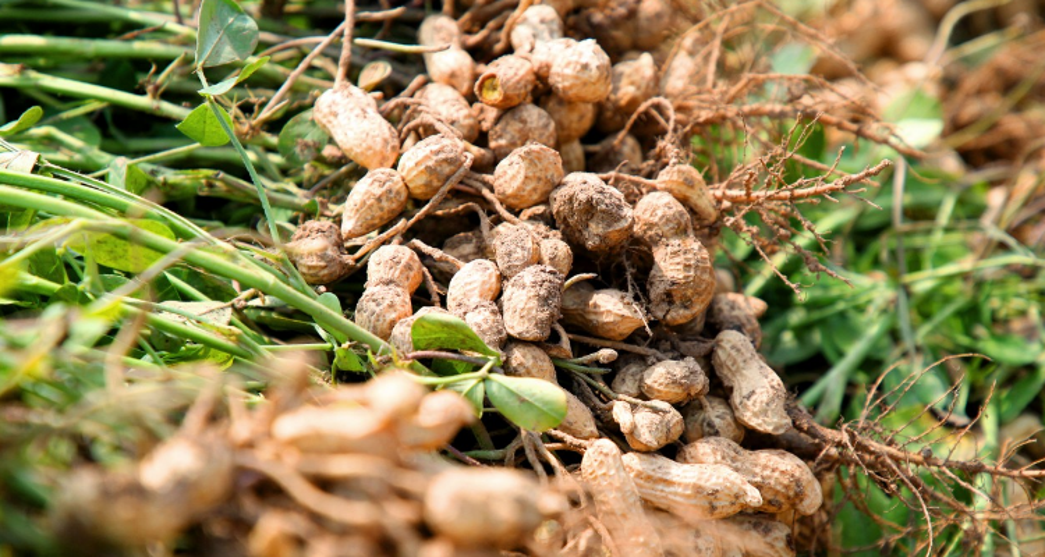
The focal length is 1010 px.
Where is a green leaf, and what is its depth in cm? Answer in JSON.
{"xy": [120, 247], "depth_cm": 26.4}
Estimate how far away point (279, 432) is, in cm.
19.8
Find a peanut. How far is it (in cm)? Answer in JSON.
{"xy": [762, 474], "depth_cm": 27.5}
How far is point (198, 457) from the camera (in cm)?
19.1
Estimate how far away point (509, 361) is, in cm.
26.8
